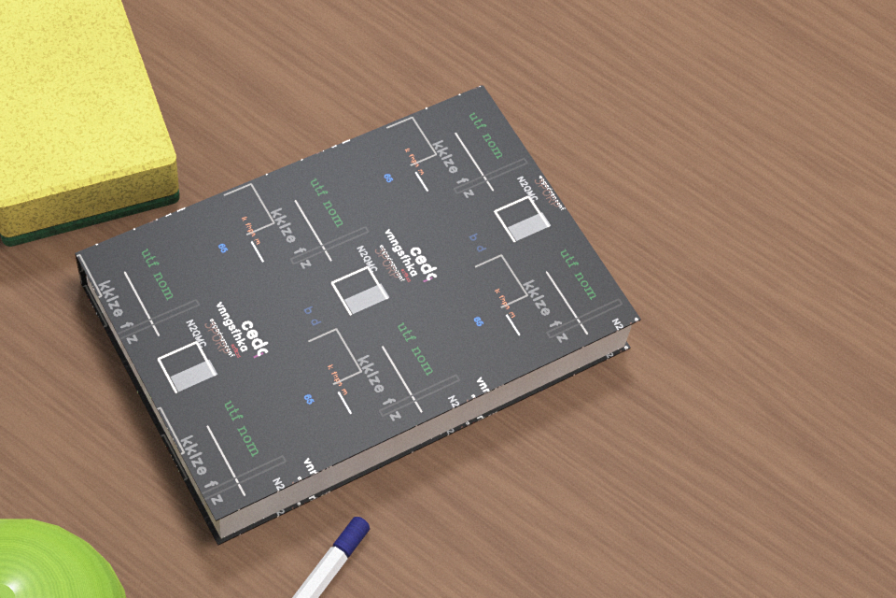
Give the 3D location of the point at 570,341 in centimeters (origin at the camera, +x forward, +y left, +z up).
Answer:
(66.8, -4.6, -1.6)

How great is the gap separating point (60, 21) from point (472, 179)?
17.6 cm

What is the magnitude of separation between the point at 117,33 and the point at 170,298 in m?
0.119

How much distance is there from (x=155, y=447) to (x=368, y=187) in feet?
0.423

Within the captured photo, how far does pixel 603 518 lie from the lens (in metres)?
0.661

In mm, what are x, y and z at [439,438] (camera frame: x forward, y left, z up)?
(670, 3, -52)

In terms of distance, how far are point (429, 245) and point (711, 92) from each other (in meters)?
0.156

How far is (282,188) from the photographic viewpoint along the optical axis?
691 mm

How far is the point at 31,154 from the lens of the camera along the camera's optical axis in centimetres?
68.0

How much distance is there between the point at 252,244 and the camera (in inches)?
26.67

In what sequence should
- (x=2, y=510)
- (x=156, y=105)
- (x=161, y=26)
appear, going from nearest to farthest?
(x=2, y=510) → (x=156, y=105) → (x=161, y=26)

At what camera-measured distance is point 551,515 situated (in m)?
0.659

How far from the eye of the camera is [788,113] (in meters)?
0.758

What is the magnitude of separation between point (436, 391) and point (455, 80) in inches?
6.28

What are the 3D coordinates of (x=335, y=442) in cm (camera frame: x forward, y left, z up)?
(64.0, 4.0, -5.1)

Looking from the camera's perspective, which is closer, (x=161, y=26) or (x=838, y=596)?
(x=838, y=596)

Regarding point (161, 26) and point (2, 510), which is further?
point (161, 26)

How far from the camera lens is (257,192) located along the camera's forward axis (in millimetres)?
689

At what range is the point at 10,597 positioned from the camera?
21.82 inches

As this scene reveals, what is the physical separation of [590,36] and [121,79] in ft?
0.664

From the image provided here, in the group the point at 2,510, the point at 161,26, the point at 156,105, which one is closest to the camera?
the point at 2,510

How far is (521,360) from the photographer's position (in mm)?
663

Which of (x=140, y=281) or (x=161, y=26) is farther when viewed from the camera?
(x=161, y=26)
